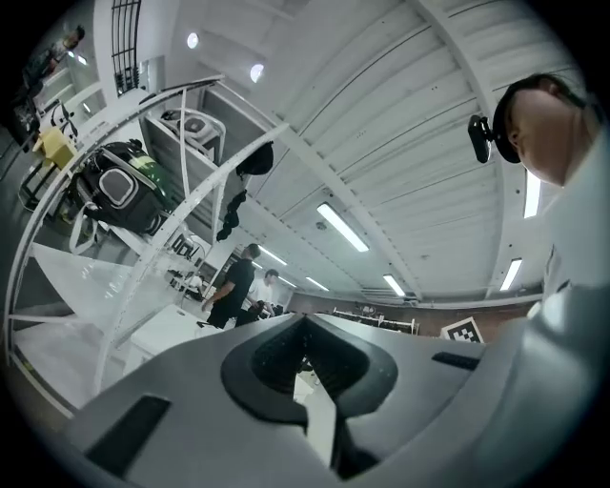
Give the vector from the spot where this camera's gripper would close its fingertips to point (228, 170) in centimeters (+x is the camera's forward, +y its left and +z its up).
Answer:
(40.1, 31.8, 35.6)

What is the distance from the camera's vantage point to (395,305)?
4.04 metres

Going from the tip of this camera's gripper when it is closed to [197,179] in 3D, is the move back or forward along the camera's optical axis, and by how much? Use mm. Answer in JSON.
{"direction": "forward", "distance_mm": 502}

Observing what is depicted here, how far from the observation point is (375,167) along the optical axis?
155.9 cm

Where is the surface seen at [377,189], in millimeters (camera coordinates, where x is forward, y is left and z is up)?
(1796, -1023, 762)

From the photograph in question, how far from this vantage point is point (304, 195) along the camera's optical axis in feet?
8.13

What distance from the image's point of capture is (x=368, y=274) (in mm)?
3956

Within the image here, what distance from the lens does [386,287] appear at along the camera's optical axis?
4.23m

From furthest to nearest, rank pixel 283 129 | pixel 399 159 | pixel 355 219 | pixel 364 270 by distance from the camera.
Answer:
pixel 364 270 > pixel 355 219 > pixel 399 159 > pixel 283 129

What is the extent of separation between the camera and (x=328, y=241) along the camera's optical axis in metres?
3.43

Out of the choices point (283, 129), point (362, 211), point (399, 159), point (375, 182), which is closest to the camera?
point (283, 129)

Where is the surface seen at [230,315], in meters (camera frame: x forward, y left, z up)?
(1.440, 0.844, -0.813)

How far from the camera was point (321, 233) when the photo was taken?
10.755ft

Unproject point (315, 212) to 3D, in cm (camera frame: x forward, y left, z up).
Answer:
(272.8, -21.0, 61.9)

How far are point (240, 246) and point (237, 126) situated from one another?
4797 millimetres

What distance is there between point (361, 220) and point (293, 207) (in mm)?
1396

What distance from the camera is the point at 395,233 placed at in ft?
7.59

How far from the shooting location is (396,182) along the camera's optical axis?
1588 mm

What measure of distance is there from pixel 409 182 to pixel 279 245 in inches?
152.12

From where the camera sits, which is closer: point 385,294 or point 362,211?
point 362,211

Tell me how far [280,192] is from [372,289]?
420.9 centimetres

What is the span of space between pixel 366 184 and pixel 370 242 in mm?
1335

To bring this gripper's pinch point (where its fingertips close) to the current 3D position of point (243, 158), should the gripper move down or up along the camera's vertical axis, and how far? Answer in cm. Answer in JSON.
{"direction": "up", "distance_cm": 44.1}

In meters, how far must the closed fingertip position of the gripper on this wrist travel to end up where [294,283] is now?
5.33

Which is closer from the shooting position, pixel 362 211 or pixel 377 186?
pixel 377 186

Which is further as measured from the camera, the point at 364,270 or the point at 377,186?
the point at 364,270

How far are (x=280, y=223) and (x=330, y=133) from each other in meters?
2.36
